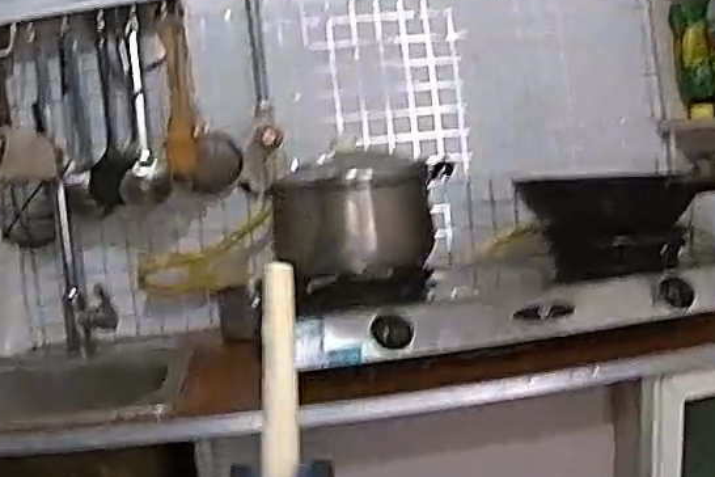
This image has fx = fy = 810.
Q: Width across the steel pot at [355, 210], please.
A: I'd put it at 9.1 inches.
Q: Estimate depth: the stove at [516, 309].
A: Around 40.8 inches.
